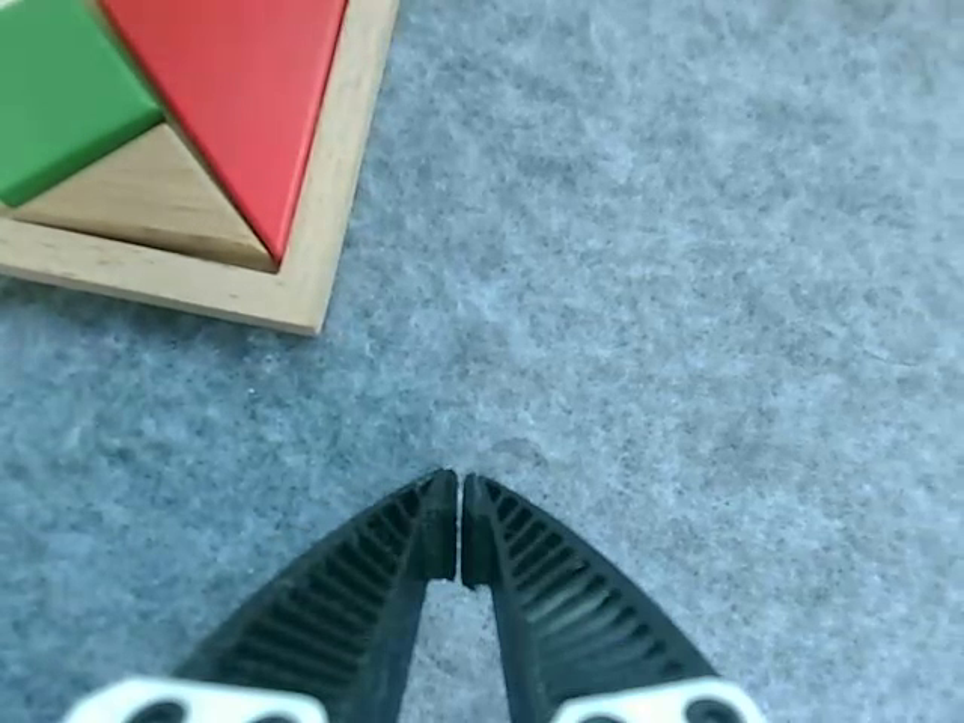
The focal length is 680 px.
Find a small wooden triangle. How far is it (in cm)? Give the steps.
Location: (148, 195)
Opposite edges: (143, 244), (168, 126)
Span in pixels = √((168 − 143)² + (244 − 126)²) = 121 px
Real span ≈ 2.4 cm
Distance = focal length × real span ÷ span in pixels = 680 × 2.4 ÷ 121 = 13.5 cm
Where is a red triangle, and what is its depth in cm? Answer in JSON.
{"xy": [235, 67], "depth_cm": 14.0}
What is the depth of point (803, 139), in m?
0.170
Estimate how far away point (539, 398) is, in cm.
14.7
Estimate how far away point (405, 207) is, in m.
0.151
